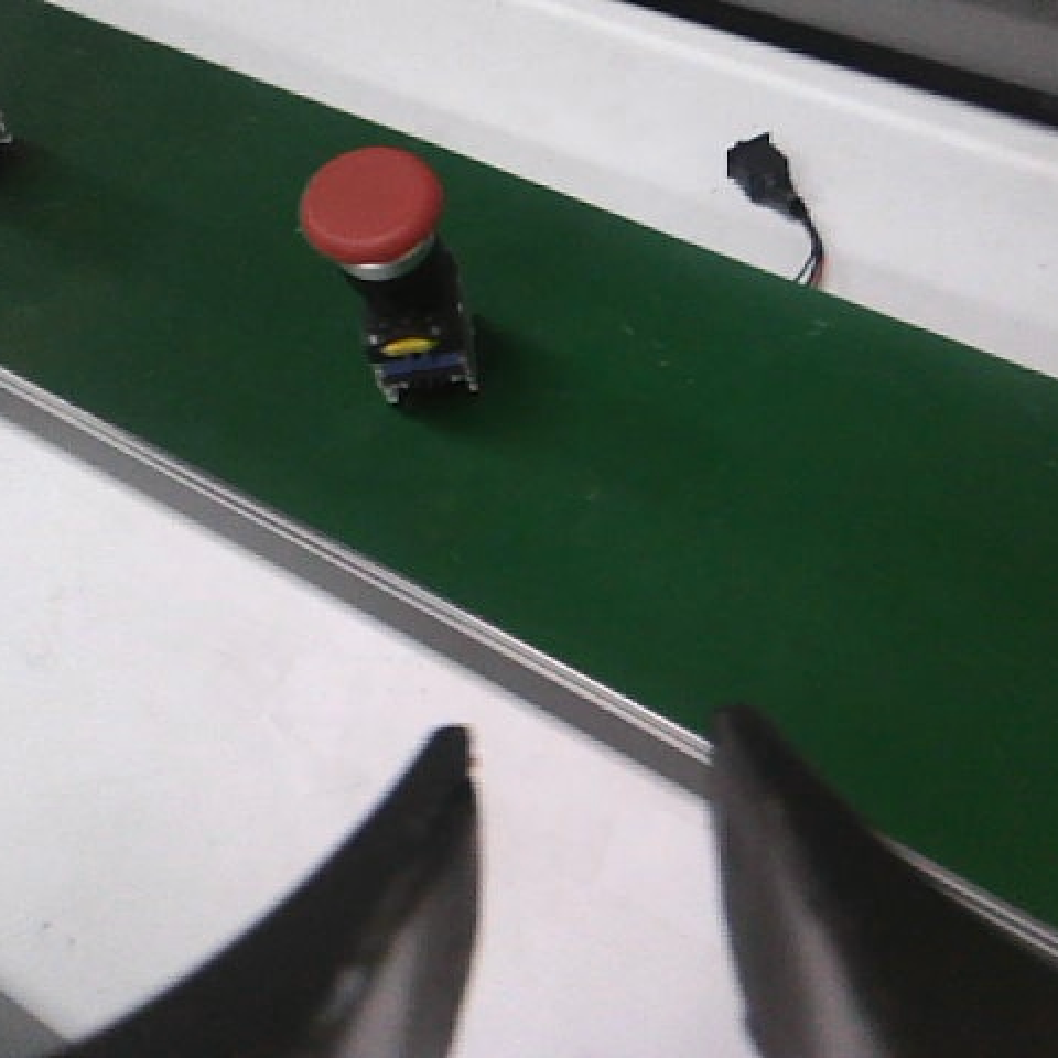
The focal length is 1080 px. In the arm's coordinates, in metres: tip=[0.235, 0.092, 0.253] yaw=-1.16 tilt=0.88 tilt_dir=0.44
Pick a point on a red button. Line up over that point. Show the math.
Red button: pixel (373, 203)
Spot straight below the gripper: (645, 1015)
Error right in the image ≈ -0.058 m
Error up in the image ≈ 0.166 m
Image right, in the arm's axes = (cos(yaw), sin(yaw)) = (cos(-1.16), sin(-1.16)) = (0.399, -0.917)
Image up, in the arm's axes = (-sin(yaw), cos(yaw)) = (0.917, 0.399)
Move = error right × image right + error up × image up = -0.058 × (0.399, -0.917) + 0.166 × (0.917, 0.399) = (0.129, 0.119) m
Target = tip + move = (0.235, 0.092) + (0.129, 0.119) = (0.364, 0.211) m
Length of the move = √(0.129² + 0.119²) = 0.176 m
Lined up before moving (within 0.02 m)? 0.176 ≥ 0.02, so no
